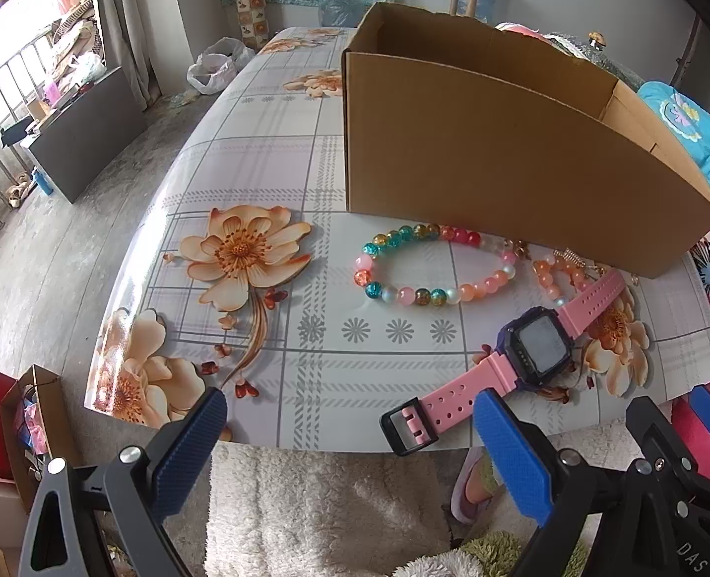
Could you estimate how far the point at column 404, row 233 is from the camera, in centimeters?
The depth is 18.9 centimetres.
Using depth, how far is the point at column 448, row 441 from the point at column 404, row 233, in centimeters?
The distance is about 12.5 centimetres.
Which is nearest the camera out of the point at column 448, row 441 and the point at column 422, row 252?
The point at column 448, row 441, it seems.
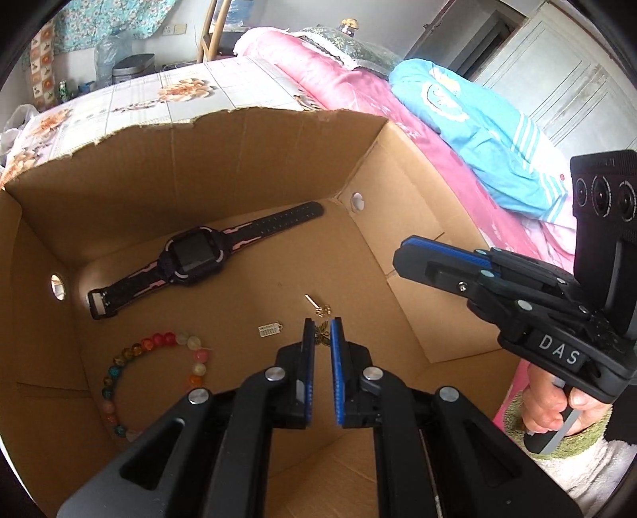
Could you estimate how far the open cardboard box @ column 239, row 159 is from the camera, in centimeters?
The depth is 15.0 centimetres.
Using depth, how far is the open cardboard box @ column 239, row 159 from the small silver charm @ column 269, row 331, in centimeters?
The distance is about 12.6 centimetres.
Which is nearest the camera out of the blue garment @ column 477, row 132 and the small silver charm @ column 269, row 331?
The small silver charm, it seems.
